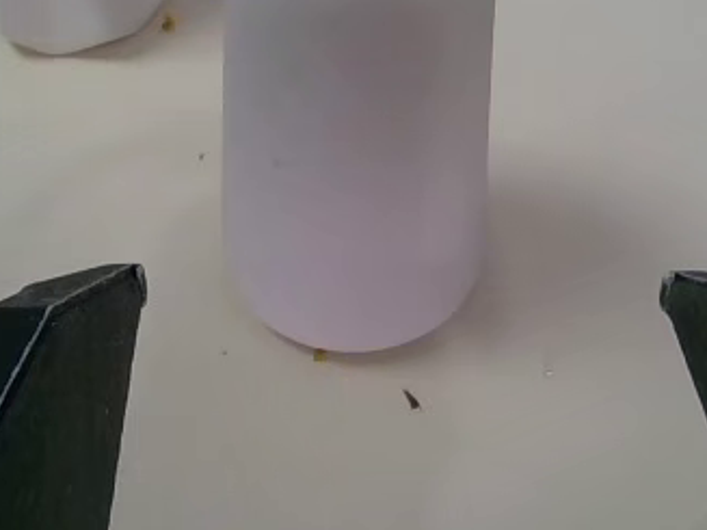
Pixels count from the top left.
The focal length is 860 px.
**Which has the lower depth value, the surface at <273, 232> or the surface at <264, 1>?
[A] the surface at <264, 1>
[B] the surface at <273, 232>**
A

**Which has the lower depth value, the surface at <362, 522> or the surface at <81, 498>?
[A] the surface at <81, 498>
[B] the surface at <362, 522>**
A

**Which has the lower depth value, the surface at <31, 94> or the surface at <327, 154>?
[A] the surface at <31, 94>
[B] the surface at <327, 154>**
B

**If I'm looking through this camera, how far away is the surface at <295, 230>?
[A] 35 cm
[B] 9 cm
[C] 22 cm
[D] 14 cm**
C

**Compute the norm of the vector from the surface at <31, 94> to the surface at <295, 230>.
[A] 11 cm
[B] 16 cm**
B

